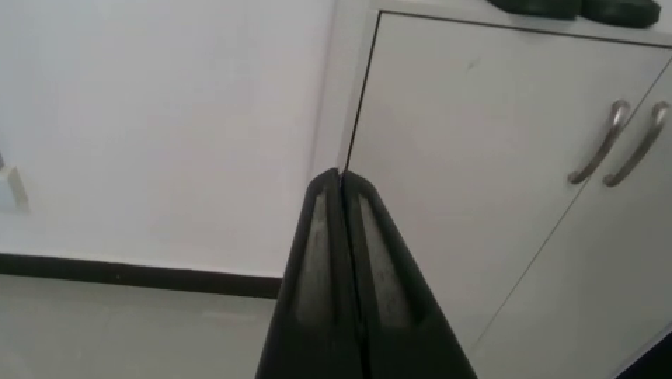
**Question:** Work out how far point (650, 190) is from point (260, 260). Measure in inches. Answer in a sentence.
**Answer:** The distance of point (650, 190) from point (260, 260) is about 28.5 in.

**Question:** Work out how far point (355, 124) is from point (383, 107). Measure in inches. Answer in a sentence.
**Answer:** The distance of point (355, 124) from point (383, 107) is about 1.2 in.

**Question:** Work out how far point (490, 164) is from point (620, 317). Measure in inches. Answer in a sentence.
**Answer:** The distance of point (490, 164) from point (620, 317) is about 15.7 in.

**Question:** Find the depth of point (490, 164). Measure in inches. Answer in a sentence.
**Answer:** Point (490, 164) is at a depth of 19.4 in.

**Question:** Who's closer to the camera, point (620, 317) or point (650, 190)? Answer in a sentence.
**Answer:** Point (620, 317) and point (650, 190) differ in depth, and the closer of them is point (650, 190).

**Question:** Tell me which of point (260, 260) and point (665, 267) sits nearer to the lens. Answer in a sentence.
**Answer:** Comparing point (260, 260) and point (665, 267), the smaller distance from the camera belongs to point (665, 267).

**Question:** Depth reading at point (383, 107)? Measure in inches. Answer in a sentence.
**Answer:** The picture puts point (383, 107) at a depth of 17.3 in.

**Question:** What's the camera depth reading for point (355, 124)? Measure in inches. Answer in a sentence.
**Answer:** In camera coordinates, point (355, 124) has a depth of 17.7 in.

